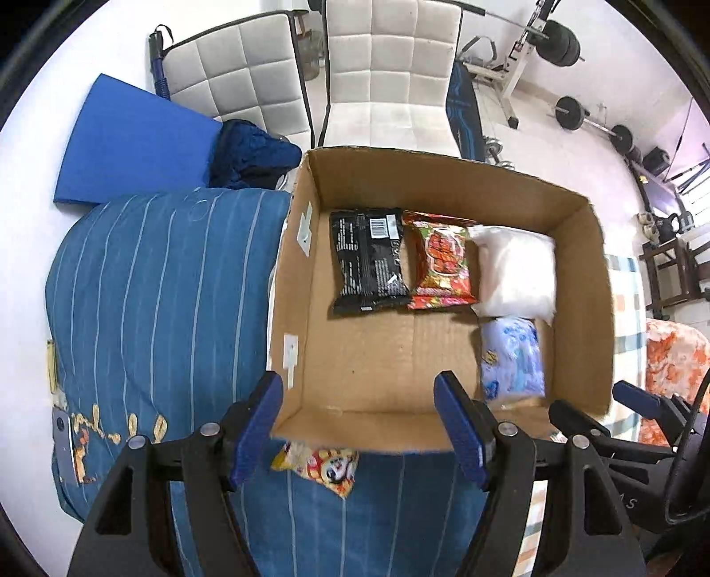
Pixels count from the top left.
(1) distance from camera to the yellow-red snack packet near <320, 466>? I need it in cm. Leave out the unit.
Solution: 24.2
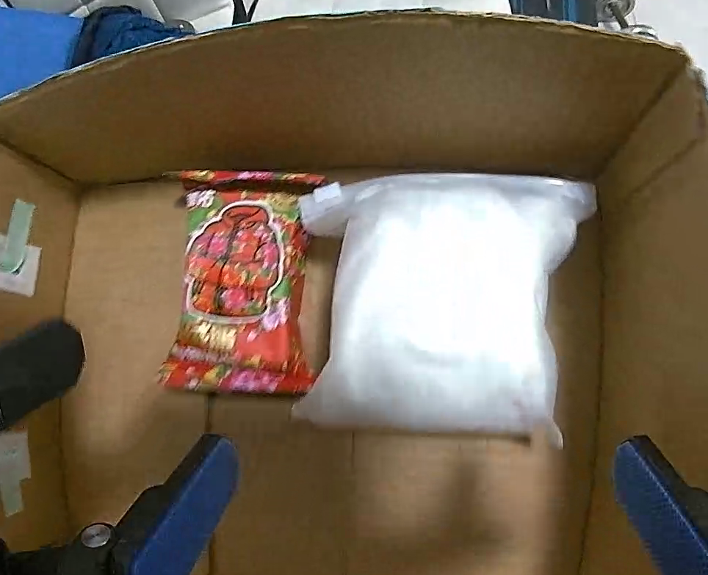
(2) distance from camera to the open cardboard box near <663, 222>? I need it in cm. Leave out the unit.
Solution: 13.7
